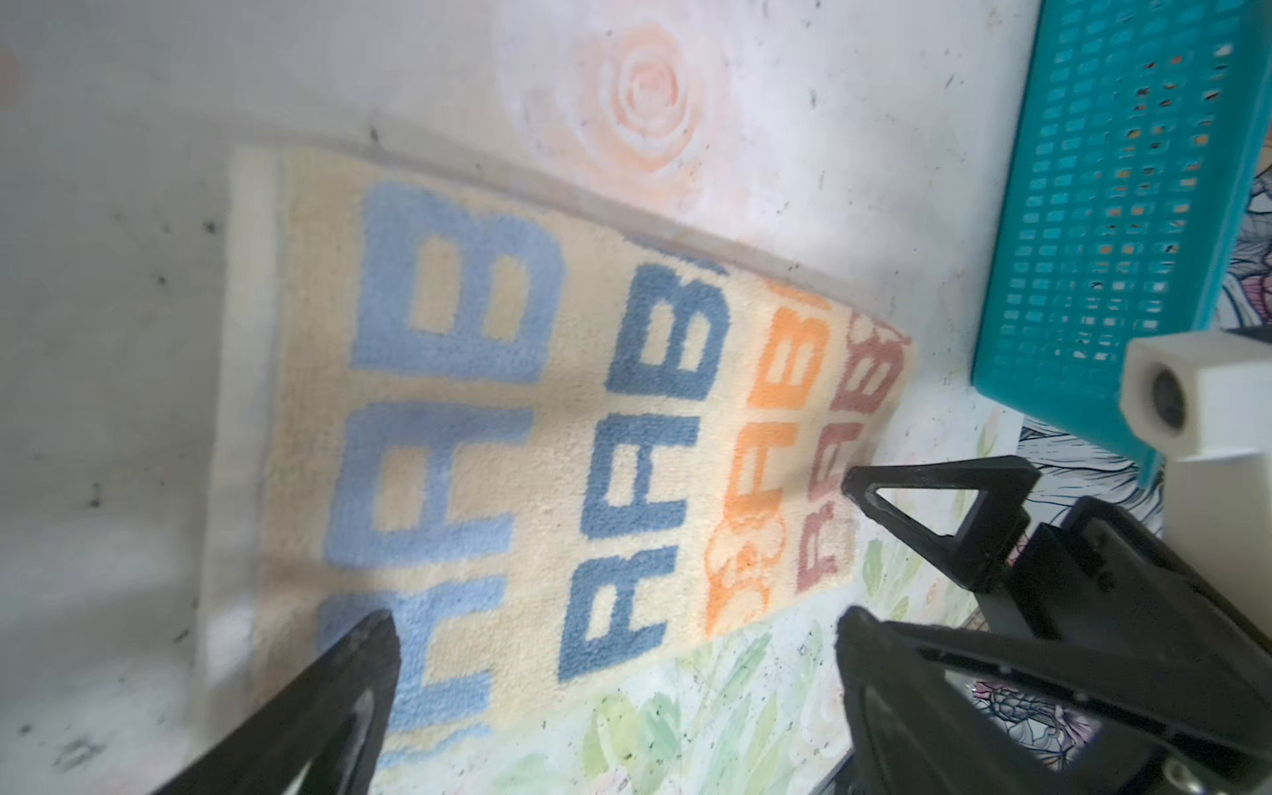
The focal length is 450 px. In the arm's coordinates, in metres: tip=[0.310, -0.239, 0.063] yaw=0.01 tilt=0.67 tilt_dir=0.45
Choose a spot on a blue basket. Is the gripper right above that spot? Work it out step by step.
Blue basket: at (1146, 95)
Spot straight below the gripper: (533, 553)
Gap right in the picture: about 0.370 m
Gap up in the picture: about 0.171 m
Picture right, in the arm's axes = (cos(yaw), sin(yaw)) = (cos(0.01), sin(0.01)) = (1.000, 0.010)
Picture up, in the arm's axes = (-sin(yaw), cos(yaw)) = (-0.010, 1.000)
Move = gap right * picture right + gap up * picture up = 0.370 * (1.000, 0.010) + 0.171 * (-0.010, 1.000) = (0.368, 0.175) m
Goal = tip + move = (0.310, -0.239) + (0.368, 0.175) = (0.678, -0.064) m
Length of the move = sqrt(0.368^2 + 0.175^2) = 0.407 m
Lined up (within 0.02 m)? 0.407 >= 0.02, so no
